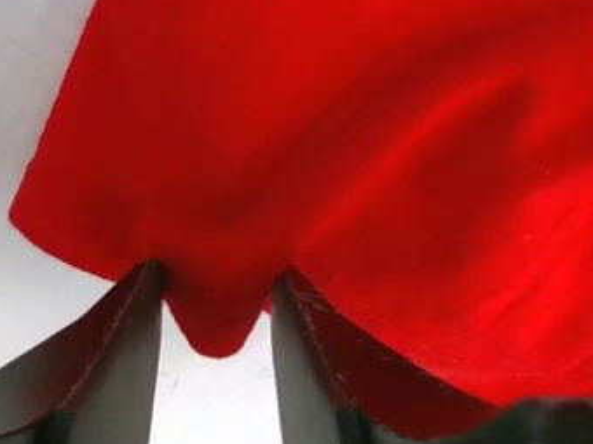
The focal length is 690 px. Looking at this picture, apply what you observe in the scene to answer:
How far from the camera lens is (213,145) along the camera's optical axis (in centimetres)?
13.5

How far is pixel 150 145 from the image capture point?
0.135 m

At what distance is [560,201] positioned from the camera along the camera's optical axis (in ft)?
0.480

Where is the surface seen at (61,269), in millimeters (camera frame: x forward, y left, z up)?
(164, 60, -12)

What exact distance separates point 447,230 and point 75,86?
85 millimetres

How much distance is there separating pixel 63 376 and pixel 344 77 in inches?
3.11

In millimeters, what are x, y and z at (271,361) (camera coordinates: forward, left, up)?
(188, 8, -38)

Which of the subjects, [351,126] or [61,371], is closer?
[61,371]

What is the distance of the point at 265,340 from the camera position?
0.183 metres

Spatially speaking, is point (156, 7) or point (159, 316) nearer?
point (156, 7)

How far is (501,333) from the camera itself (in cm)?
16.9

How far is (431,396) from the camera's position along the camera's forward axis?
0.077 meters

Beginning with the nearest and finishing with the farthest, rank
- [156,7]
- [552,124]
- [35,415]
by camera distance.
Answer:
[35,415], [156,7], [552,124]

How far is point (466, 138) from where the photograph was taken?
140 millimetres

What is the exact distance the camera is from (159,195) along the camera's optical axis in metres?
0.142

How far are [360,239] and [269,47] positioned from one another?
50 mm

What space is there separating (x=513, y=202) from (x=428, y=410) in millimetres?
84

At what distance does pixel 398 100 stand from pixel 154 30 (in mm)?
49

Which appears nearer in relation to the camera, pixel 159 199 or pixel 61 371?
pixel 61 371

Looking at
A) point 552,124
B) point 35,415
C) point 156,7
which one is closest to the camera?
point 35,415

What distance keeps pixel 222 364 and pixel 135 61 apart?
9.7 cm

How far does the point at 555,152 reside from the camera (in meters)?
0.141

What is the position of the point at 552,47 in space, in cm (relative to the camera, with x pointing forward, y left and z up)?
(13.0, -4.7, 3.3)
